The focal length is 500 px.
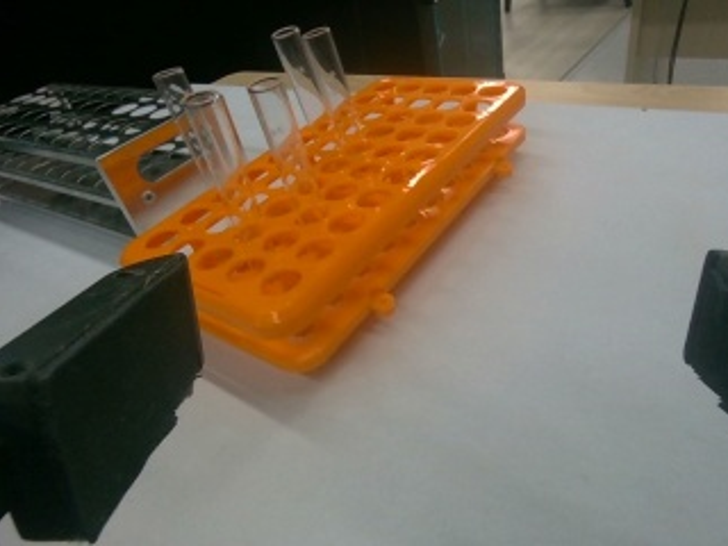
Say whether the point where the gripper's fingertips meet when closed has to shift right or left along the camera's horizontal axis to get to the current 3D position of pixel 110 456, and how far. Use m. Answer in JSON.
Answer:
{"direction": "left", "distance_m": 0.052}

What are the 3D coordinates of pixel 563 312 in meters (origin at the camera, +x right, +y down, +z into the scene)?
(0.094, 0.019, 0.225)

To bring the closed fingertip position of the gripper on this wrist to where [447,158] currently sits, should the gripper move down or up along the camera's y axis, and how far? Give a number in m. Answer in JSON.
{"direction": "up", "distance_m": 0.068}

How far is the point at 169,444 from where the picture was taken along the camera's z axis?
8.68 inches

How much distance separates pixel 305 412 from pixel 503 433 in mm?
84

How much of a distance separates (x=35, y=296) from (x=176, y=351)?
0.319 meters

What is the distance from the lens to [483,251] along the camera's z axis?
27.4cm

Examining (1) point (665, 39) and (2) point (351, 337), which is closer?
(2) point (351, 337)

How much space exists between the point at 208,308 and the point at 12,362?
0.531ft

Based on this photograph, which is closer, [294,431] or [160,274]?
[160,274]

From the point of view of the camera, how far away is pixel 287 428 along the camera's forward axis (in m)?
0.212

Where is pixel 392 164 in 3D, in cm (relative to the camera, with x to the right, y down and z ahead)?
(1.6, -5.9, 27.1)

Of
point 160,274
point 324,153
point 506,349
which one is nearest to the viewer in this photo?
point 160,274

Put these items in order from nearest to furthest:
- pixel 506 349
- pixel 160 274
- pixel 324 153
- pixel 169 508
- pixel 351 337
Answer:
pixel 160 274 → pixel 169 508 → pixel 506 349 → pixel 351 337 → pixel 324 153

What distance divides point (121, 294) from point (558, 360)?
180mm

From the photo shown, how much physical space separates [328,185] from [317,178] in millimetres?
13

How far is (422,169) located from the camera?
0.259 metres

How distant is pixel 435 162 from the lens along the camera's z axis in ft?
0.854

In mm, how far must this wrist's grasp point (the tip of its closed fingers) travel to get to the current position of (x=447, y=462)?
97

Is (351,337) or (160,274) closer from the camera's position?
(160,274)

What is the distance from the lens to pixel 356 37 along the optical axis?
1.418 meters

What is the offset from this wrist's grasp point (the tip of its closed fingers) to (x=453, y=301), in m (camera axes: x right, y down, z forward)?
(0.027, 0.008, 0.138)

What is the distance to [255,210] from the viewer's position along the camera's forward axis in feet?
0.862

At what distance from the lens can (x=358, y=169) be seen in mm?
278

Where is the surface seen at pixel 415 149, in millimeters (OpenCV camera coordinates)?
(30, -70, 279)

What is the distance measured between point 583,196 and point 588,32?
113.37 inches

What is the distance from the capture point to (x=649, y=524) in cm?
14.9
